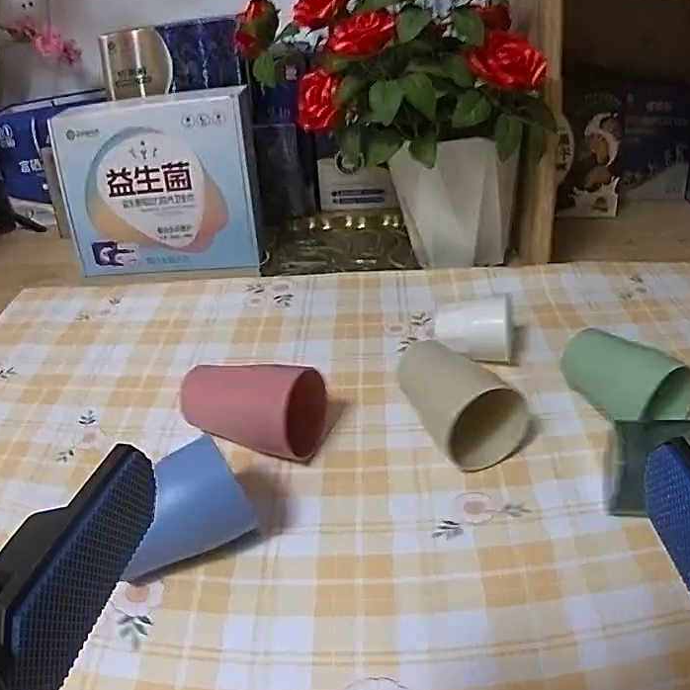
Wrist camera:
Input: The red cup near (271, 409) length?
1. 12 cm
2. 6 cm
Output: 1.
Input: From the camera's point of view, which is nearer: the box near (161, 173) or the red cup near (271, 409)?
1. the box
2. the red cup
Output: 2.
